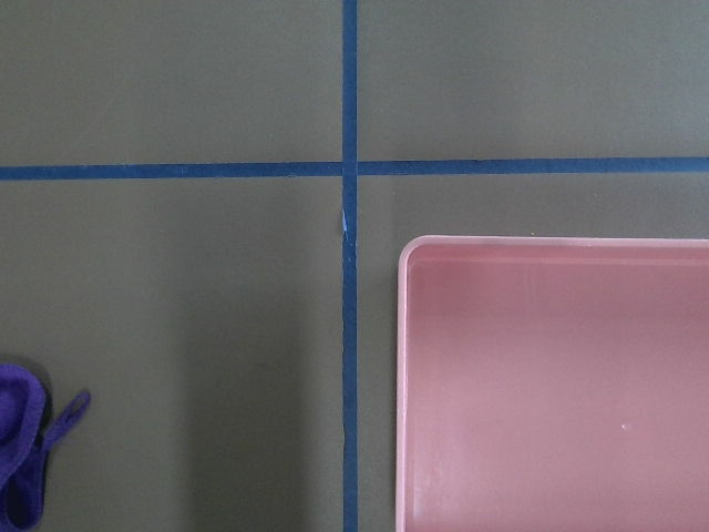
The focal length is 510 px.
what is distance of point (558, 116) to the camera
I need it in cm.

Around 35.4 cm

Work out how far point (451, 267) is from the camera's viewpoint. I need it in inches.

Around 14.0 in

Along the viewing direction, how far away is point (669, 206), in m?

Around 0.352 m

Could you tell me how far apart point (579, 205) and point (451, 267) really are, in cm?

Around 9.8 cm

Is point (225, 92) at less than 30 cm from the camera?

No

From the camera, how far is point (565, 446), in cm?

Around 35.3 cm

